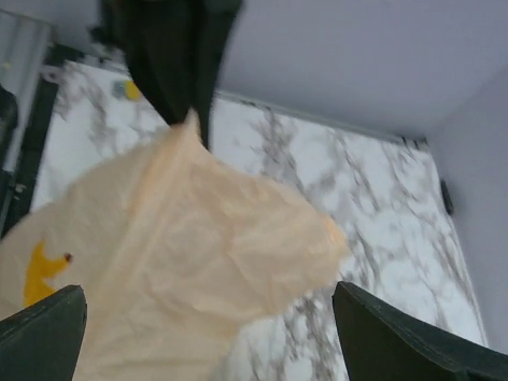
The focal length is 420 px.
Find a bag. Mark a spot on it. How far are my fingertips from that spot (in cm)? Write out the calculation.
Where the fingertips would meet: pixel (208, 294), depth ≈ 14.9 cm
Bag: pixel (185, 249), depth ≈ 27.6 cm
Ahead = object depth − fingertip depth = 27.6 − 14.9 = 12.7 cm
Right of the fingertips ≈ -2.0 cm
Down from the fingertips ≈ -1.2 cm
Total distance = √(ahead² + right² + down²) = √(12.7² + (-2.0)² + (-1.2)²) = 12.9 cm
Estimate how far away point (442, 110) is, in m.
0.826
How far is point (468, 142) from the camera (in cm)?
78.6
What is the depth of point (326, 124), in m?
0.789
